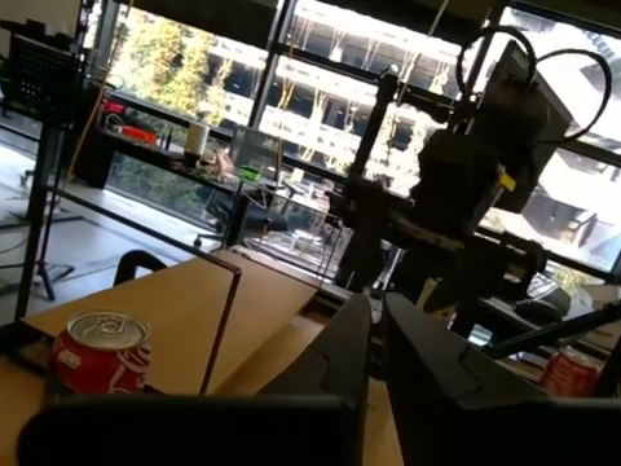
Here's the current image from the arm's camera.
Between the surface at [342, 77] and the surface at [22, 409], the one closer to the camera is the surface at [22, 409].
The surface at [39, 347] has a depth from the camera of 0.45m.
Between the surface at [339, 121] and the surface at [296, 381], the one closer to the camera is the surface at [296, 381].
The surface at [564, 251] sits 3.23m from the camera.
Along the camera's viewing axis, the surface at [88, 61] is 2.34m out.
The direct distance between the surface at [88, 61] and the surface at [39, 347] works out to 2.35m.
